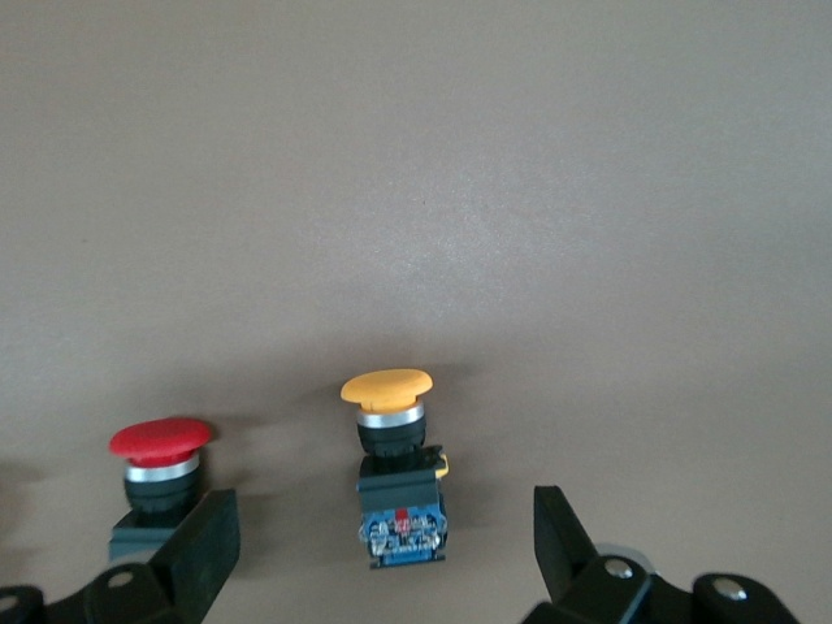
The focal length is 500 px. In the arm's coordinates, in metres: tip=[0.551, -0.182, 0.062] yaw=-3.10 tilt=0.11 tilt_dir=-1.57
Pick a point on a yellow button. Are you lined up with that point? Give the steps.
Yellow button: pixel (391, 390)
Spot straight below the gripper: (392, 453)
Error right in the picture ≈ 0.001 m
Error up in the picture ≈ 0.027 m
Picture right, in the arm's axes = (cos(yaw), sin(yaw)) = (cos(-3.10), sin(-3.10)) = (-0.999, -0.042)
Picture up, in the arm's axes = (-sin(yaw), cos(yaw)) = (0.042, -0.999)
Move = error right × picture right + error up × picture up = 0.001 × (-0.999, -0.042) + 0.027 × (0.042, -0.999) = (0.000, -0.027) m
New position = tip + move = (0.551, -0.182) + (0.000, -0.027) = (0.551, -0.209) m
Distance to move = √(0.000² + (-0.027)²) = 0.027 m
Lined up (within 0.02 m)? 0.027 ≥ 0.02, so no
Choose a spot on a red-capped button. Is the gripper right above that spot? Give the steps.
Red-capped button: pixel (160, 442)
Spot straight below the gripper: (392, 453)
Error right in the picture ≈ -0.099 m
Error up in the picture ≈ 0.006 m
Picture right, in the arm's axes = (cos(yaw), sin(yaw)) = (cos(-3.10), sin(-3.10)) = (-0.999, -0.042)
Picture up, in the arm's axes = (-sin(yaw), cos(yaw)) = (0.042, -0.999)
Move = error right × picture right + error up × picture up = -0.099 × (-0.999, -0.042) + 0.006 × (0.042, -0.999) = (0.099, -0.002) m
New position = tip + move = (0.551, -0.182) + (0.099, -0.002) = (0.650, -0.184) m
Distance to move = √(0.099² + (-0.002)²) = 0.099 m
Lined up (within 0.02 m)? 0.099 ≥ 0.02, so no
